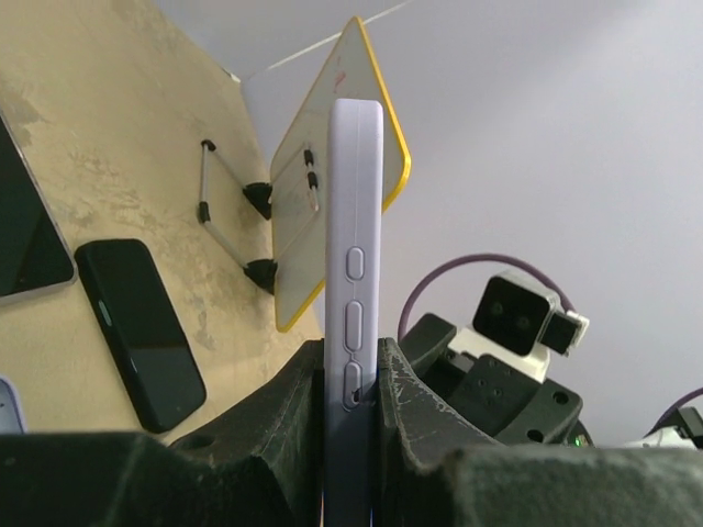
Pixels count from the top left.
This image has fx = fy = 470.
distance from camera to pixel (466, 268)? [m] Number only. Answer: 0.780
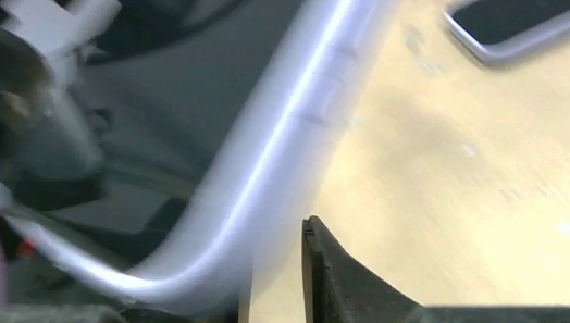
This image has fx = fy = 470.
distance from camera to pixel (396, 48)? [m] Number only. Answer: 0.369
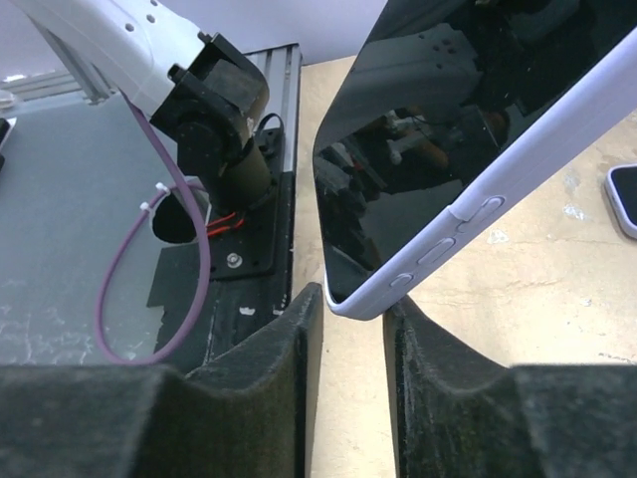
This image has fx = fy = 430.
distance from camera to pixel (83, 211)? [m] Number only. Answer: 0.502
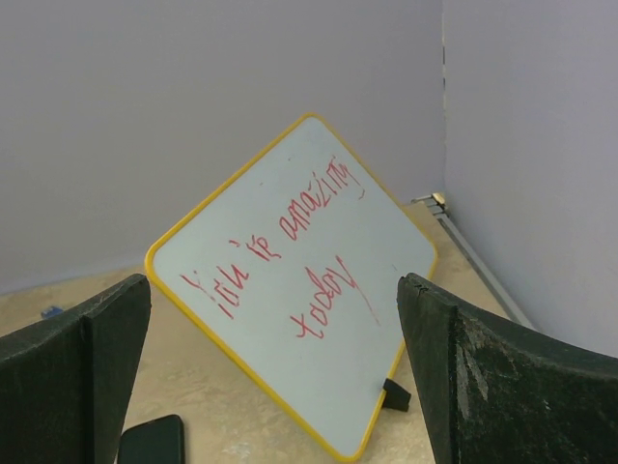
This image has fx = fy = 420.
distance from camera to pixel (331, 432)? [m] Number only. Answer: 0.387
